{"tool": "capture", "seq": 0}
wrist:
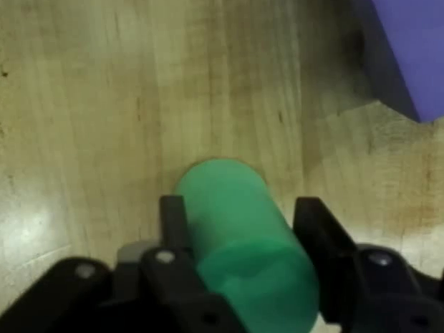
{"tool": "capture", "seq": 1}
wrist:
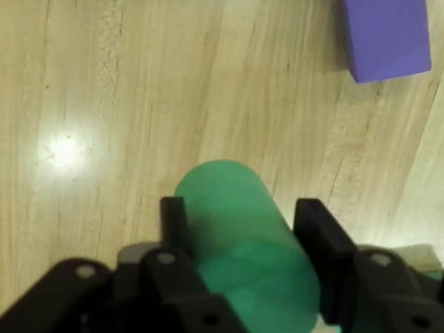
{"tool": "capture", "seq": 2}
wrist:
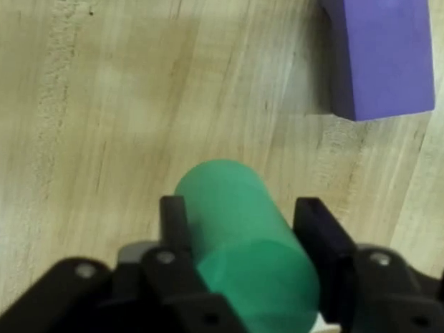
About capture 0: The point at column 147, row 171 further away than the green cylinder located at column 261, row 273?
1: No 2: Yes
2
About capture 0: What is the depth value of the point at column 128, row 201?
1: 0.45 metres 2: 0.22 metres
2
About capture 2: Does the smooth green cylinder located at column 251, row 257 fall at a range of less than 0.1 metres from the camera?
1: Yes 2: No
2
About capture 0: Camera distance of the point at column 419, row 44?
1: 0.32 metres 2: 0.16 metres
2
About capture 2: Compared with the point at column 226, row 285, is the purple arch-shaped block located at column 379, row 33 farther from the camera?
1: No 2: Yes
2
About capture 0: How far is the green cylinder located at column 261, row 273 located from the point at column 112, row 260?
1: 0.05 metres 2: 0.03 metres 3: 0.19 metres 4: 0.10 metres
4
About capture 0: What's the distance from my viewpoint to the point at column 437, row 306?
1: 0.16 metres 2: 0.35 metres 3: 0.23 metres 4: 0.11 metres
4
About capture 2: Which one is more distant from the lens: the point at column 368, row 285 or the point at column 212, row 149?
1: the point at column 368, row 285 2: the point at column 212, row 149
2
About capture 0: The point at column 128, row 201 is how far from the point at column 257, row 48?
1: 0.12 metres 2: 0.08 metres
2
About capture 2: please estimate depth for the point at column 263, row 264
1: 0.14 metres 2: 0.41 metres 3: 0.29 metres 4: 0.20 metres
1
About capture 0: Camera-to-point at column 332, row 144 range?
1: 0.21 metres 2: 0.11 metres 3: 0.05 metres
1
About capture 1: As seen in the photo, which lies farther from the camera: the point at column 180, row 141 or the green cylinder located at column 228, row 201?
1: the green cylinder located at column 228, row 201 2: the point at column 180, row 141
2
